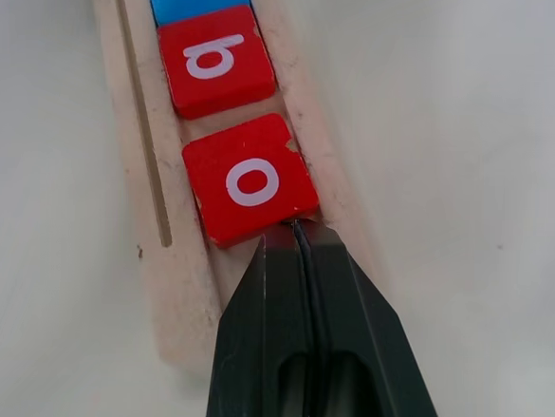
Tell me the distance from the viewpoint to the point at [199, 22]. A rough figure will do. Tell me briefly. The point at [199, 22] lies at roughly 11 cm from the camera.
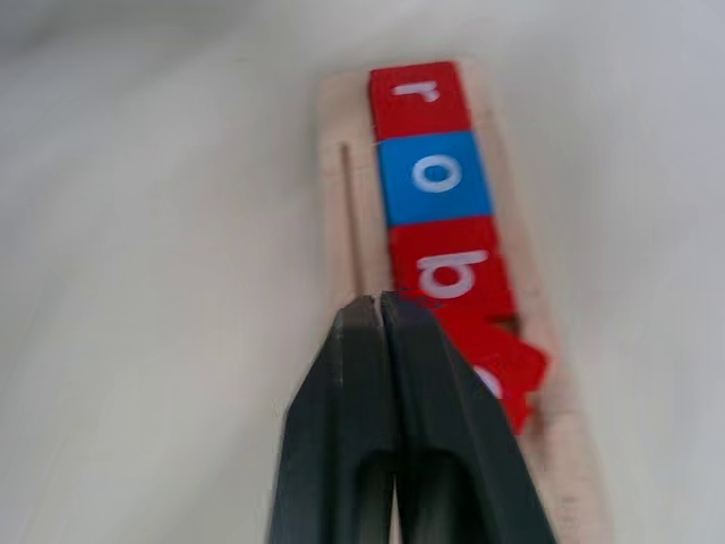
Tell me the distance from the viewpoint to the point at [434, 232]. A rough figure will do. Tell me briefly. The point at [434, 232] lies at roughly 12 cm from the camera.
